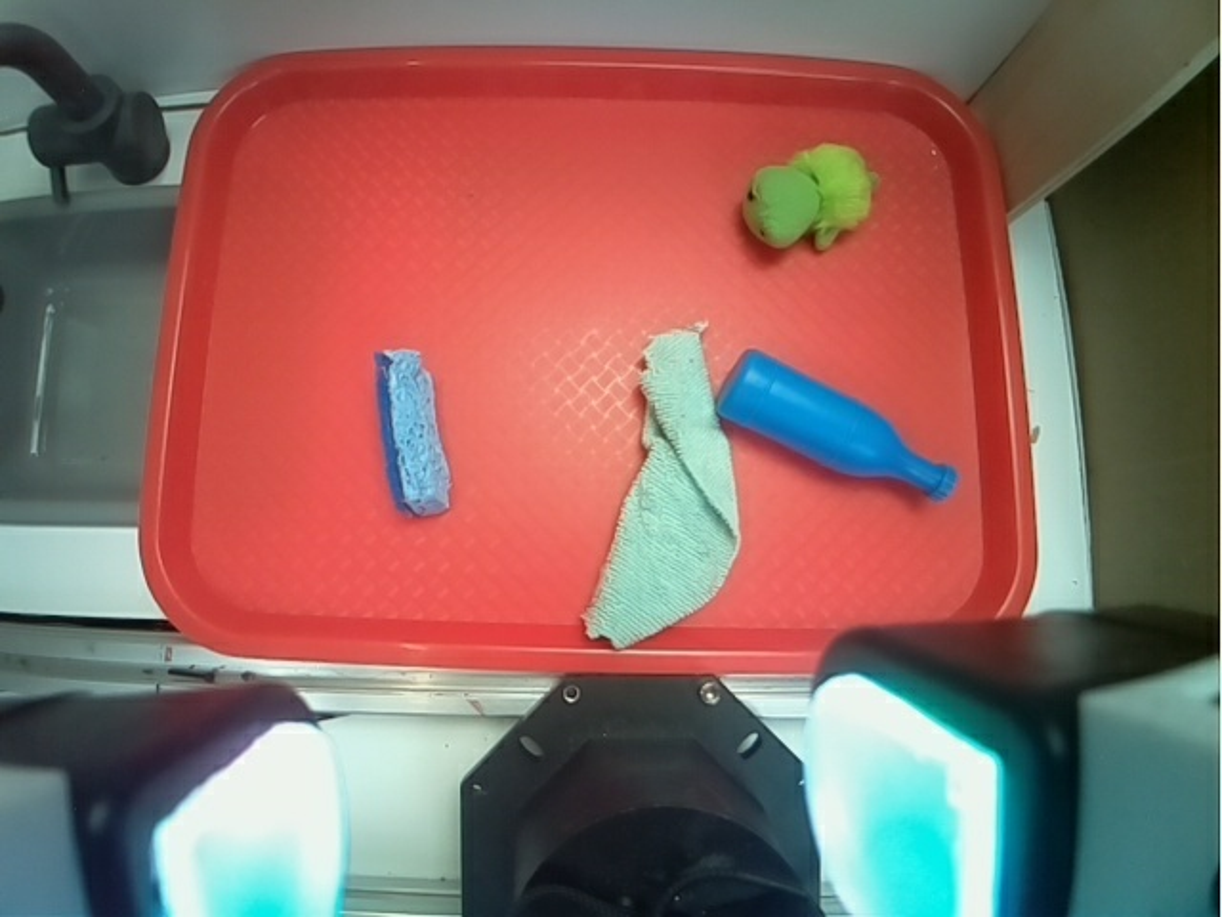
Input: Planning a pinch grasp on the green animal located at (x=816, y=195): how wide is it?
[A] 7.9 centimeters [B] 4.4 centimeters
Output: B
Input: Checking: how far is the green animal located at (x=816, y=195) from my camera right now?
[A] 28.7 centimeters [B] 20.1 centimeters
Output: A
